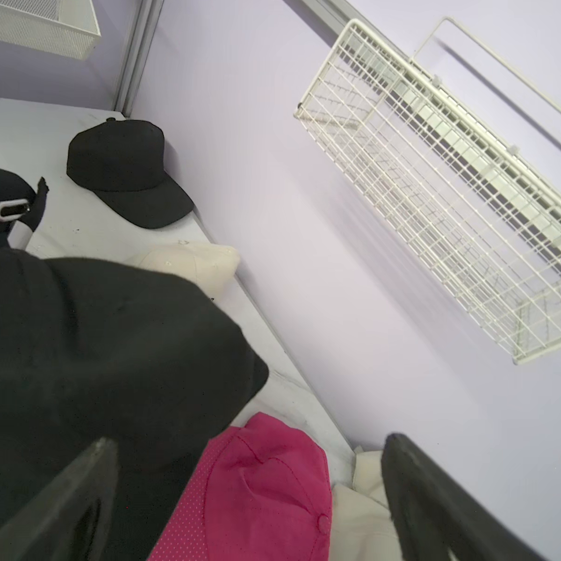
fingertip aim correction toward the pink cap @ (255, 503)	right: 5 millimetres / down: 257 millimetres
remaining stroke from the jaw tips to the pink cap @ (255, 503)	131 millimetres
